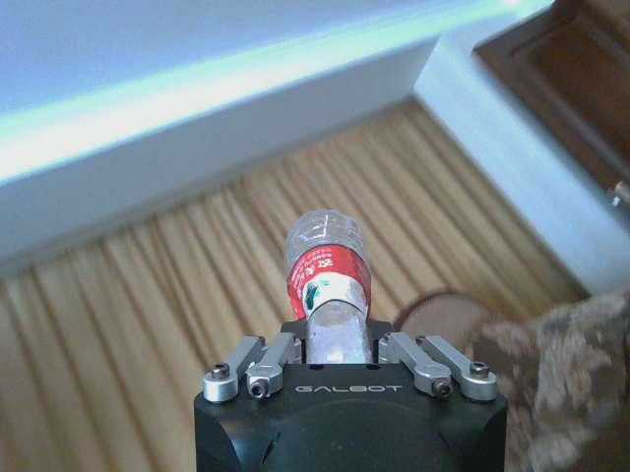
the depth at the point at 143,411 (feet)? Number only. 5.2
In this picture, how far from the camera is the point at 273,95 (feet)? Number only. 5.3
Which lies at the greater depth: the point at 474,312 or the point at 426,118? point at 426,118
does the camera sit more than 11 ft from the point at 545,88
Write 1 for yes and 0 for no. 0
